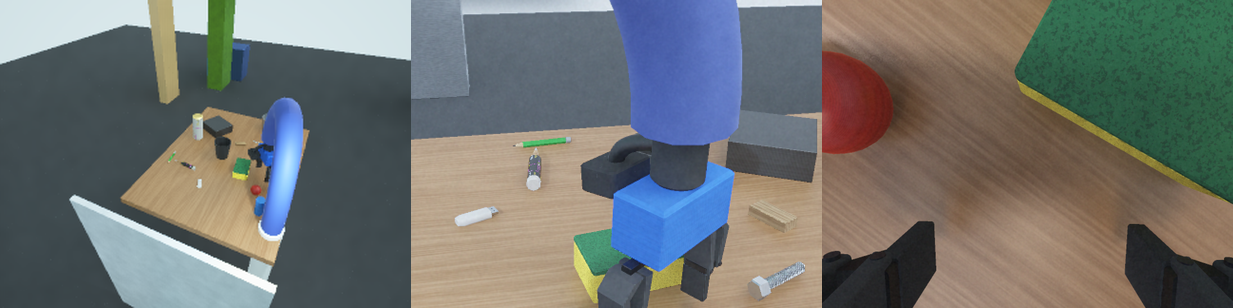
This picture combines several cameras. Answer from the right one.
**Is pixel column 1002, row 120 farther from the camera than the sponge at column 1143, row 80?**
Yes.

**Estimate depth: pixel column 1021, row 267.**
Approx. 13.4 cm.

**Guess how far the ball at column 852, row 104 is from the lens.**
Approx. 9.3 cm.

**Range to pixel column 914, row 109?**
Approx. 12.7 cm.

